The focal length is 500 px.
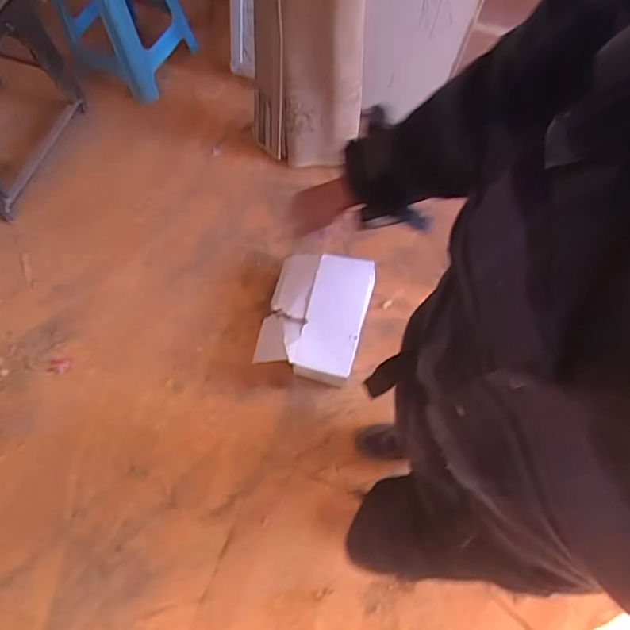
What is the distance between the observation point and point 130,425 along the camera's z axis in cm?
145.4

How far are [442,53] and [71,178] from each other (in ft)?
4.324

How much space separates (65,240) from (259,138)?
731mm

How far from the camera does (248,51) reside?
6.029 ft

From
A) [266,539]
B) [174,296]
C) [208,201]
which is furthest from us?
[208,201]

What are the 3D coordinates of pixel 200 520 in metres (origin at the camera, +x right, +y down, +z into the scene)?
(-0.312, 0.560, 1.372)

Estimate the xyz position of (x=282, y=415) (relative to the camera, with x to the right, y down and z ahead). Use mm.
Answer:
(-96, 294, 1475)

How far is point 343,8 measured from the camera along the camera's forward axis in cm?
139.5

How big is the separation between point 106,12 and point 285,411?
144.0 centimetres

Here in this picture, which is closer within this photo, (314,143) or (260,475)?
(260,475)

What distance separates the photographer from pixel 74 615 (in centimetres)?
128.3

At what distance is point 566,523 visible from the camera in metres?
0.299

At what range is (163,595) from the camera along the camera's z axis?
130.4 centimetres

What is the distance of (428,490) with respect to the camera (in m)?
0.608

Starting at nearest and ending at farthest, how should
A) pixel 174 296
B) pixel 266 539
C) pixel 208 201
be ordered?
pixel 266 539 < pixel 174 296 < pixel 208 201

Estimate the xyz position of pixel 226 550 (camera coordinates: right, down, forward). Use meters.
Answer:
(-0.235, 0.626, 1.341)

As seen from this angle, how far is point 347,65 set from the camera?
1546 millimetres

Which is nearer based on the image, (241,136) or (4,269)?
(4,269)

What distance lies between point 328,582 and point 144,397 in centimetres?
72.1

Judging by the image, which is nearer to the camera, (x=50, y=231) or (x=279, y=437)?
(x=279, y=437)

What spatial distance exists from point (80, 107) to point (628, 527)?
2.023 metres

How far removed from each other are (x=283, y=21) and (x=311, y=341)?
934 millimetres

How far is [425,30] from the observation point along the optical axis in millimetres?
1609
